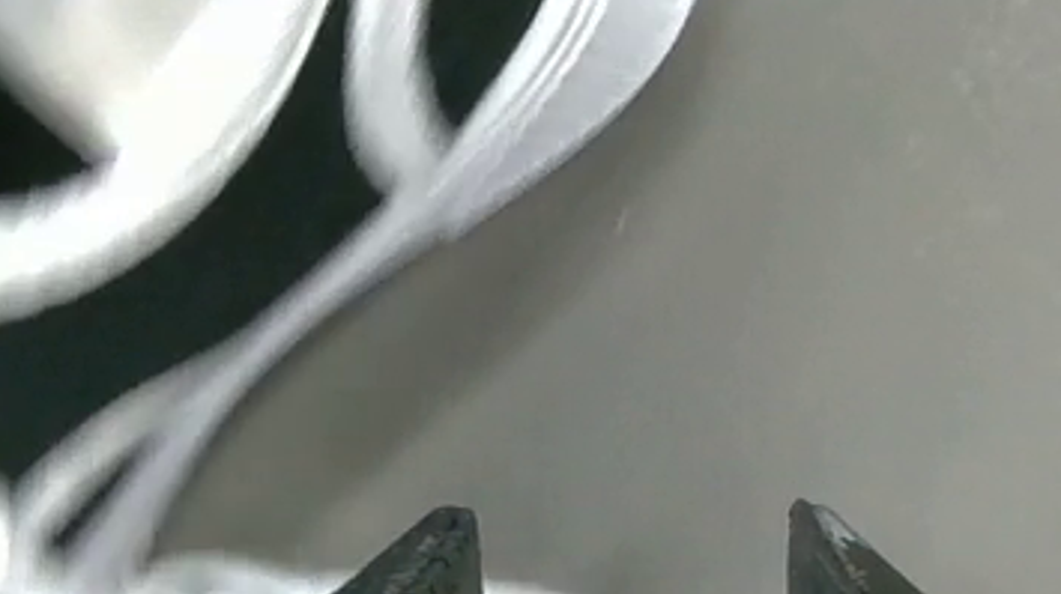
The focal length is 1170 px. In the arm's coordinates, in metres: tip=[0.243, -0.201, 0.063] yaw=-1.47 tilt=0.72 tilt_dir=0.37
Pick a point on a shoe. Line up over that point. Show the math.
Shoe: pixel (390, 22)
Where the gripper would land: (702, 450)
Gap right in the image ≈ -0.020 m
Gap up in the image ≈ 0.062 m
Image right, in the arm's axes = (cos(yaw), sin(yaw)) = (cos(-1.47), sin(-1.47)) = (0.101, -0.995)
Image up, in the arm's axes = (-sin(yaw), cos(yaw)) = (0.995, 0.101)
Move = gap right × image right + gap up × image up = -0.020 × (0.101, -0.995) + 0.062 × (0.995, 0.101) = (0.060, 0.026) m
Goal = tip + move = (0.243, -0.201) + (0.060, 0.026) = (0.303, -0.175) m
Length of the move = √(0.060² + 0.026²) = 0.065 m
Lined up before the move (within 0.02 m)? 0.065 ≥ 0.02, so no
